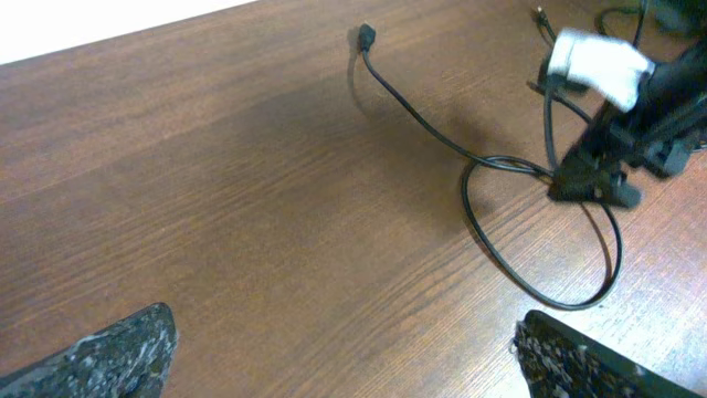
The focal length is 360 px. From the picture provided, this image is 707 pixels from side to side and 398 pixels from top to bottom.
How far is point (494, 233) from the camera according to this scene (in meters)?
0.378

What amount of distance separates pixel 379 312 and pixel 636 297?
0.941ft

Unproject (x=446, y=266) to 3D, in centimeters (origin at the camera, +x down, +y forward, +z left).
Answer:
(6.5, 35.0, -9.0)

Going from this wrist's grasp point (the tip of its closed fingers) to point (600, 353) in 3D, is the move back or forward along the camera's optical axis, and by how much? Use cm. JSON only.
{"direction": "back", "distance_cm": 2.4}

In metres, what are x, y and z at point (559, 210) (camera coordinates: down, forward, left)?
(0.012, 0.410, -0.236)

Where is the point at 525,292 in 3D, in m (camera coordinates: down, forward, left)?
(0.092, 0.355, -0.170)

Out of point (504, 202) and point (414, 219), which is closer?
point (414, 219)

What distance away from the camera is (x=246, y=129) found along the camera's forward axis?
37.2 cm

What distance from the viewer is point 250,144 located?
365mm

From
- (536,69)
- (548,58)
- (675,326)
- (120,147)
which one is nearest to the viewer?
(548,58)

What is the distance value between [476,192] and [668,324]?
24.1 centimetres

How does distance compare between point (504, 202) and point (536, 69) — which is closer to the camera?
point (504, 202)

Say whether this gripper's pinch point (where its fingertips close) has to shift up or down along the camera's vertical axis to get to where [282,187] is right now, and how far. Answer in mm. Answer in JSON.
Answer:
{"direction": "up", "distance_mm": 46}

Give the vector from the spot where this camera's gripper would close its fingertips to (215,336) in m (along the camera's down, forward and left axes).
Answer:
(0.074, 0.187, 0.109)

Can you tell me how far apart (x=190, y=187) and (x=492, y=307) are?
1.003 ft

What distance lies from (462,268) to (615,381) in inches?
11.66

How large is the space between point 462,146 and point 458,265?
0.485 feet

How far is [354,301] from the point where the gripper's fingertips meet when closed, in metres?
0.228

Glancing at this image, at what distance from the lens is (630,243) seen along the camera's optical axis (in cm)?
41.1

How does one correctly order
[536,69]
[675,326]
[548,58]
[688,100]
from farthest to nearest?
1. [536,69]
2. [675,326]
3. [548,58]
4. [688,100]

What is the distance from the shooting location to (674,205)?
1.488 feet

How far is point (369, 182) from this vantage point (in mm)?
375

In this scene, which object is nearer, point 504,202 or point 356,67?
point 504,202

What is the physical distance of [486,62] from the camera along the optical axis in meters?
0.501

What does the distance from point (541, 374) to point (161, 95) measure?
0.403m

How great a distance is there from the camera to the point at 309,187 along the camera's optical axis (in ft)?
1.174

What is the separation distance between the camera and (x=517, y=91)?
488mm
